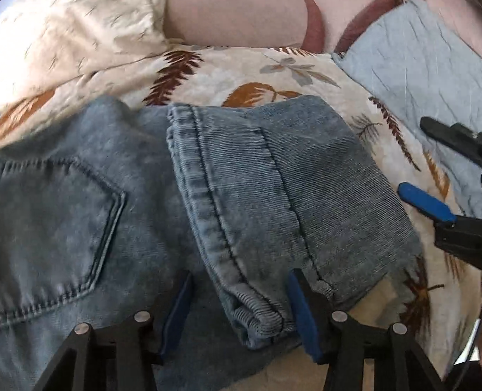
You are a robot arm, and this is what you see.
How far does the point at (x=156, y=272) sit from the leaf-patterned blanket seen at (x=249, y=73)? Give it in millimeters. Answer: The distance is about 292 millimeters.
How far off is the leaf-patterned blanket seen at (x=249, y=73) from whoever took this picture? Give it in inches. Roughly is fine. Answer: It's about 11 inches away.
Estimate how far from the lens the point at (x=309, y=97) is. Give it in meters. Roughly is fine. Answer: Approximately 0.20 meters.
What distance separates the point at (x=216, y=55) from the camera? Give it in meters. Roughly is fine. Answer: Approximately 0.31 meters.
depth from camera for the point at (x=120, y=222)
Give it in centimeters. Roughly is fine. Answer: That's 11 centimeters.
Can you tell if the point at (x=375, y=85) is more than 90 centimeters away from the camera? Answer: No.
